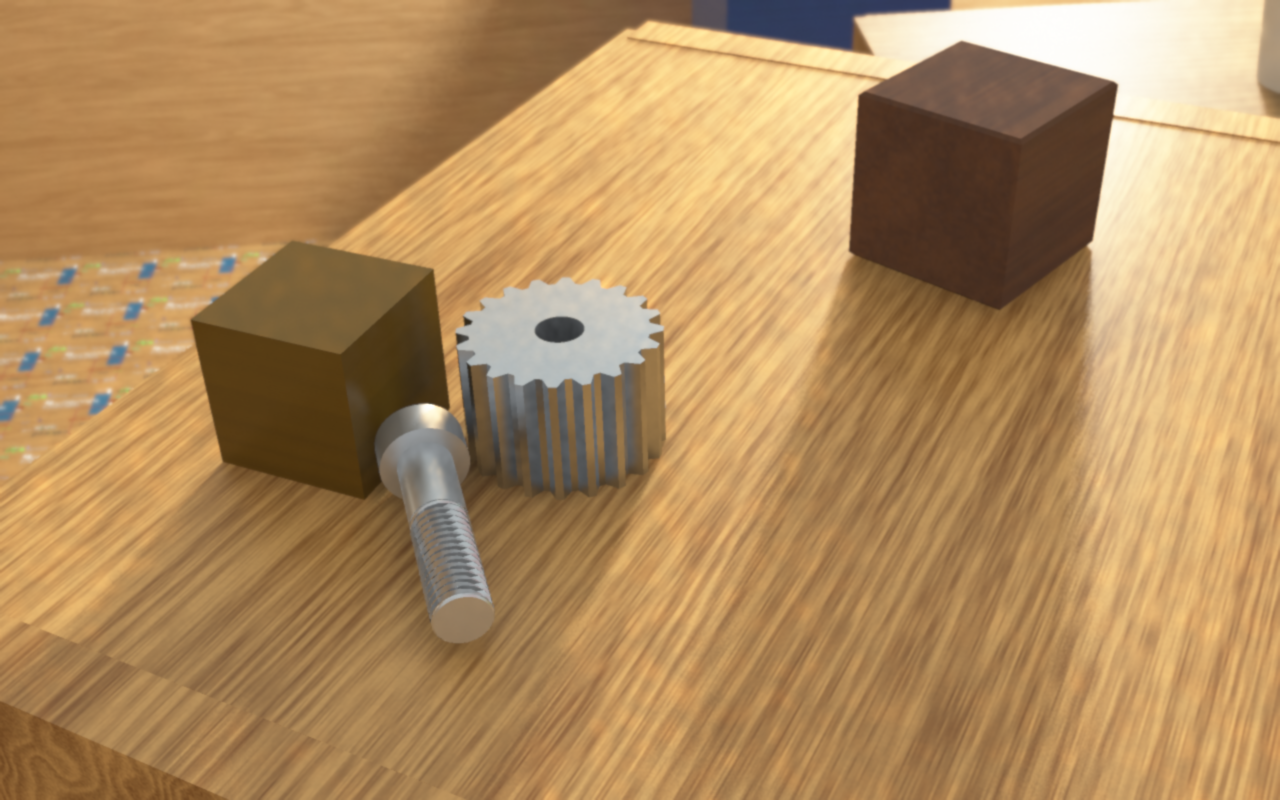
Prompt: From the camera, how far is the bolt at x=437, y=516? Use cm.
Response: 23.6

Prompt: How far does the bolt at x=437, y=516 sit from the cube at x=319, y=362? Use cm.
Response: 3.4

Prompt: The gear at x=563, y=387 is how far from the camera? Use cm.
Response: 24.8

Prompt: Give me the range from the camera to the surface at x=451, y=369. Use cm.
Response: 29.5

Prompt: What depth would a depth sensor at the camera report for the surface at x=0, y=118? Use cm.
Response: 285.6

Prompt: If I'm looking through this camera, how far away is the cube at x=319, y=362? Use cm.
Response: 24.7

